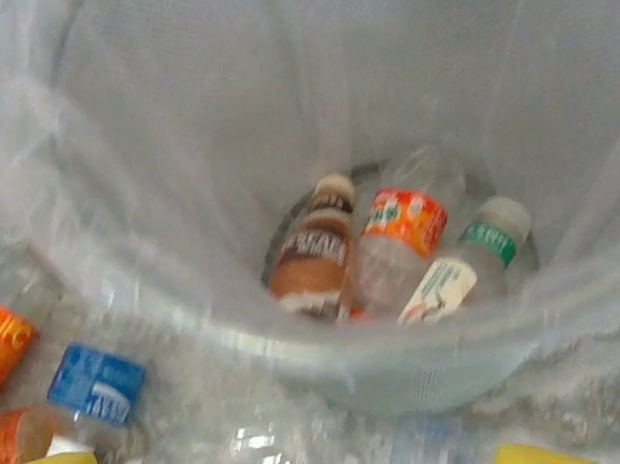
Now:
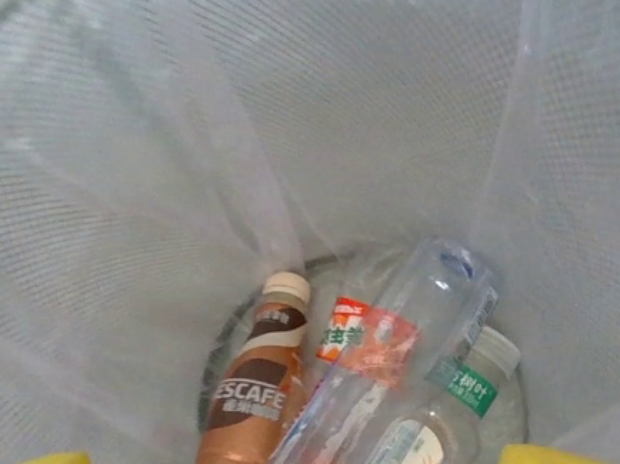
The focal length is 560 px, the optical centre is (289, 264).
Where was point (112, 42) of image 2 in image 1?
out of view
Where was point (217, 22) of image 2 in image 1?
out of view
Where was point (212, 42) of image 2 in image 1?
out of view
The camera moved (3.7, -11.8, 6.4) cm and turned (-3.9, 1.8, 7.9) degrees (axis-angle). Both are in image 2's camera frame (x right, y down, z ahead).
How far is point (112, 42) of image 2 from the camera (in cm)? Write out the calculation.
Same point in image 1: out of view, so can't triangulate
Depth: about 19.5 cm
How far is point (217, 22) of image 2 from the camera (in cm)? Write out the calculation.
Same point in image 1: out of view, so can't triangulate
Depth: about 19.1 cm
